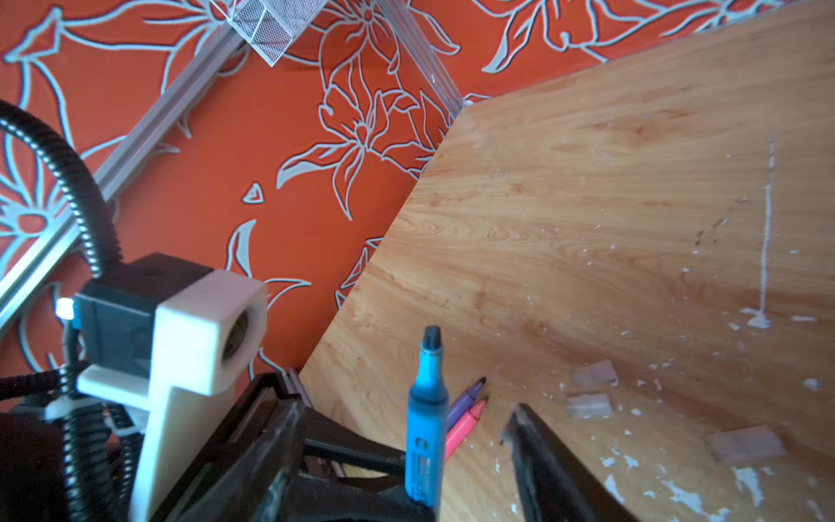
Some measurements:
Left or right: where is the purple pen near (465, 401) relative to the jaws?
right
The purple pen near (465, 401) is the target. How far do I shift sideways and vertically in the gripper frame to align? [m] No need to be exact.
right 0.07 m, down 0.20 m
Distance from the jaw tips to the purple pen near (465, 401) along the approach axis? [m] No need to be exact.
0.16 m
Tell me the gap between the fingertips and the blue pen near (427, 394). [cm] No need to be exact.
1 cm
